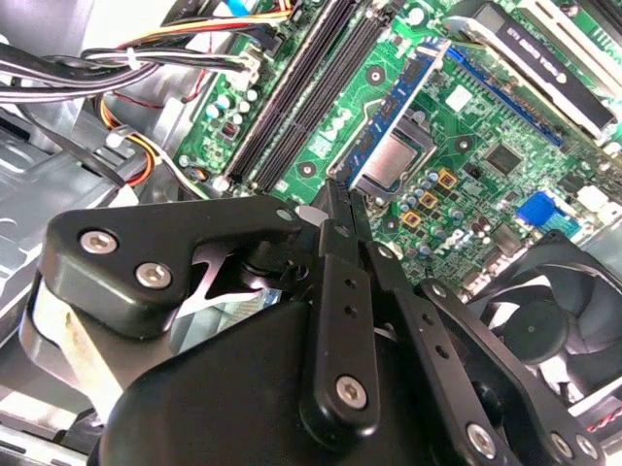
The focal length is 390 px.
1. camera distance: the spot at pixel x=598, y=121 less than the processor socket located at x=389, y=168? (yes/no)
Yes.
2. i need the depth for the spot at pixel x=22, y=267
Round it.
I'd estimate 15 centimeters.
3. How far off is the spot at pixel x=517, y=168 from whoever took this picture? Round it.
It's about 26 centimeters away.
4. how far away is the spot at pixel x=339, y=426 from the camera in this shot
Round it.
Approximately 6 centimeters.
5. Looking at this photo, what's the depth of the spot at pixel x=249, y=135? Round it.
The depth is 24 centimeters.
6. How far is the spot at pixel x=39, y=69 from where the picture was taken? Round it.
It's roughly 17 centimeters from the lens.
